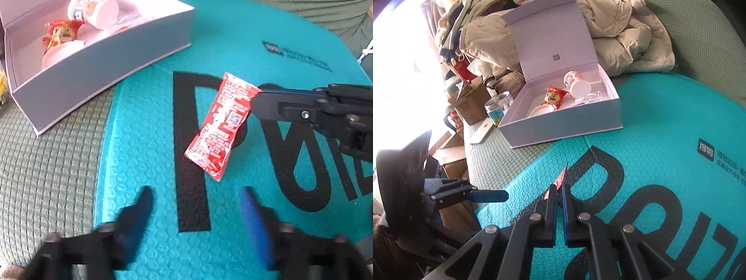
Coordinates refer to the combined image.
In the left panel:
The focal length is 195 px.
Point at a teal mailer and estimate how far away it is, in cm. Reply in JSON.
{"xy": [147, 162], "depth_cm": 15.4}
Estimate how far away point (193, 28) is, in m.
0.286
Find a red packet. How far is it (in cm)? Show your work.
Pixel: (220, 124)
Opposite edges: (201, 168), (245, 81)
Apparent span = √((245 - 201)² + (168 - 81)²) = 97 px
True span ≈ 7.1 cm
Depth = focal length × true span / apparent span = 195 × 7.1 / 97 = 14.3 cm
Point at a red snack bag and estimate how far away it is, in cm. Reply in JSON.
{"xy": [60, 35], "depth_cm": 18.7}
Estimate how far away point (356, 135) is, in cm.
6.8
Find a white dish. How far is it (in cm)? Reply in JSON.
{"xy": [60, 53], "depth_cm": 17.5}
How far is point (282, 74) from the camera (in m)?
0.270
